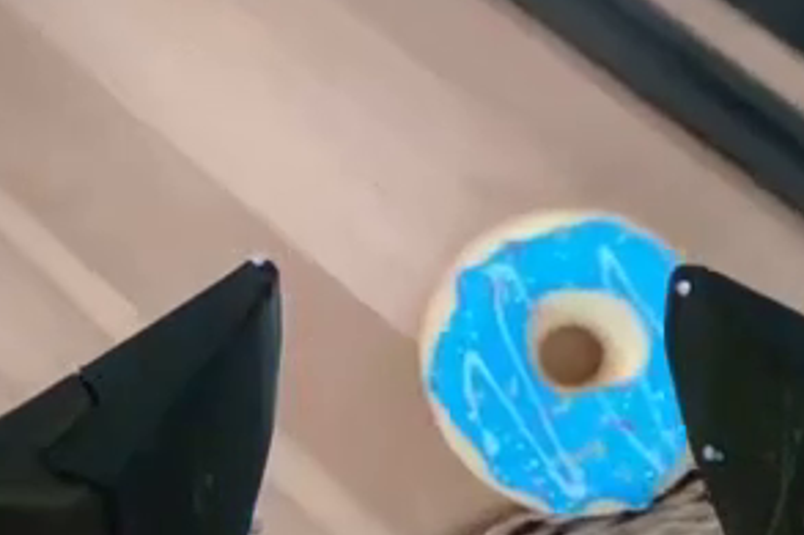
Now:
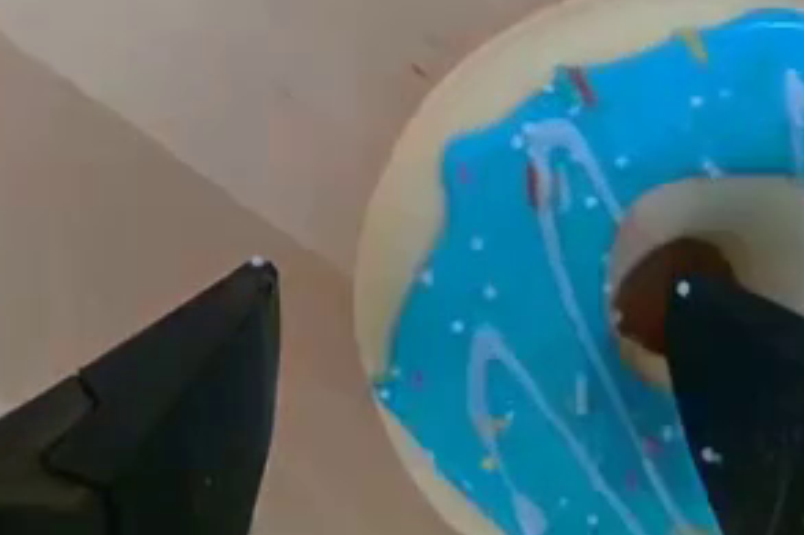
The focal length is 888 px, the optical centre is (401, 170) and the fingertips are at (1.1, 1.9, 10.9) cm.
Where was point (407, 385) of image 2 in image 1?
[438, 380]
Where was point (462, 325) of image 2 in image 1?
[461, 350]
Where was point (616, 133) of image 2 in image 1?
[528, 269]
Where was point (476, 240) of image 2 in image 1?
[468, 312]
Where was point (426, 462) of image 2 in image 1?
[445, 414]
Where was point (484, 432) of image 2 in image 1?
[470, 400]
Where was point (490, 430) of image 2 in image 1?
[473, 400]
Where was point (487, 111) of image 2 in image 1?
[475, 259]
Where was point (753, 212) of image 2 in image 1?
[591, 308]
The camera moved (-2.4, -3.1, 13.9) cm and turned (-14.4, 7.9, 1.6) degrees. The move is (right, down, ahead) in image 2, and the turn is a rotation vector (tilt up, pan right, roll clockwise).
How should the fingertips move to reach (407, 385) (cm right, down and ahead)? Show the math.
In image 1: (438, 380)
Lens distortion: small
With the camera's turn undone = (438, 380) rotated by (14.4, -7.9, -1.6) degrees = (318, 154)
Shift in y = 154 - 385 = -231 px
Pixels from centre = 154 - 170 = -16 px
Depth = (focal length × move down - pixels from centre × move ahead) / shift = (888 × (-3.1) - (-16) × 13.9) / (-231) = (-2752.8 - (-222.4)) / (-231) = -2530.4 / (-231) = 11.0 cm
Right of the camera = (x - centre x) × depth / focal length = (407 - 401) × 11.0 / 888 = 0.1 cm
Down from the camera = (y - centre y) × depth / focal length = (385 - 170) × 11.0 / 888 = 2.7 cm
Offset = (right, down, depth) - fingertips = (0.1, 2.7, 11.0) - (1.1, 1.9, 10.9) = (-1.0, 0.8, 0.1) cm
Is that point where the fingertips would close? yes
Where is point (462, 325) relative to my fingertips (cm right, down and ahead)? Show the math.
In image 1: (461, 350)
Lens distortion: small
With the camera's turn undone = (461, 350) rotated by (14.4, -7.9, -1.6) degrees = (340, 124)
Shift in y = 124 - 325 = -201 px
Pixels from centre = 124 - 170 = -46 px
Depth = (focal length × move down - pixels from centre × move ahead) / shift = (888 × (-3.1) - (-46) × 13.9) / (-201) = (-2752.8 - (-639.4)) / (-201) = -2113.4 / (-201) = 10.5 cm
Right of the camera = (x - centre x) × depth / focal length = (462 - 401) × 10.5 / 888 = 0.7 cm
Down from the camera = (y - centre y) × depth / focal length = (325 - 170) × 10.5 / 888 = 1.8 cm
Offset = (right, down, depth) - fingertips = (0.7, 1.8, 10.5) - (1.1, 1.9, 10.9) = (-0.4, -0.1, -0.4) cm
Is that point where the fingertips would close? yes
